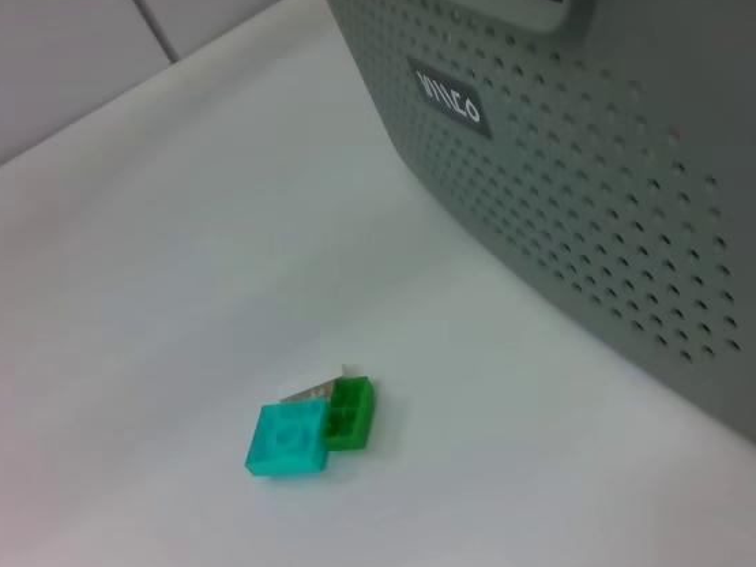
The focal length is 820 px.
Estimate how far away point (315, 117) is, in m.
0.55
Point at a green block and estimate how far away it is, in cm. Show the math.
Location: (353, 400)
Edges: (328, 409), (371, 418)
Size in pixels = √((371 - 328)² + (418 - 409)²) = 44 px
True size ≈ 1.9 cm
Depth = focal length · true size / size in pixels = 820 · 1.9 / 44 = 35.4 cm
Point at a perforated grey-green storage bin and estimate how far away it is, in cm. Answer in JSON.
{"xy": [601, 121], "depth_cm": 22.1}
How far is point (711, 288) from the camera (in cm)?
22.8
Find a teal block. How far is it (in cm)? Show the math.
Location: (286, 447)
Edges: (286, 404), (286, 474)
Size in pixels = 474 - 404 = 70 px
True size ≈ 3.1 cm
Depth = focal length · true size / size in pixels = 820 · 3.1 / 70 = 36.3 cm
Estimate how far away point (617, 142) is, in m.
0.22
